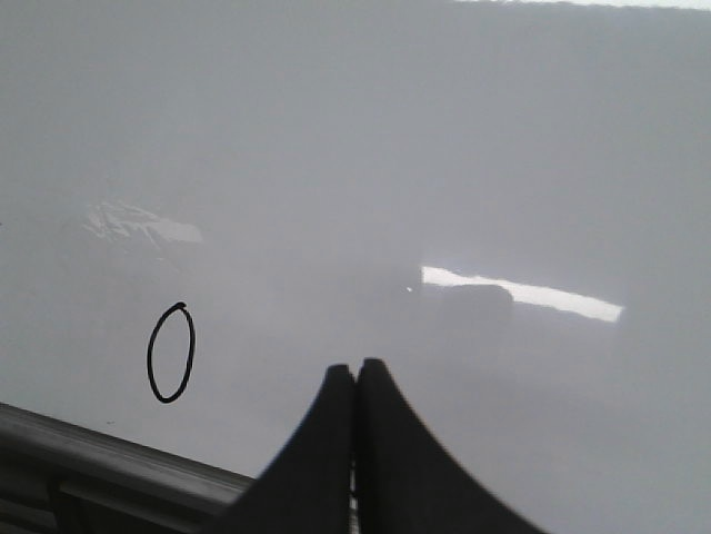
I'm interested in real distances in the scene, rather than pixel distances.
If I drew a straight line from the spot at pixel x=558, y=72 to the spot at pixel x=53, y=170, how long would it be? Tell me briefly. Estimated: 32.7 cm.
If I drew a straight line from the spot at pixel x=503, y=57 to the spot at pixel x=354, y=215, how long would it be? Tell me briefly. Estimated: 12.0 cm.
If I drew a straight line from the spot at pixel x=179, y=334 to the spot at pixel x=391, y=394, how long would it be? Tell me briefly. Estimated: 27.5 cm.
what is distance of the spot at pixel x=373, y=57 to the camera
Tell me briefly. Somewhere near 32.3 cm.
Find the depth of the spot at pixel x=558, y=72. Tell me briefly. It's 29.6 cm away.
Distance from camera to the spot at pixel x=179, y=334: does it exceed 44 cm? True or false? false
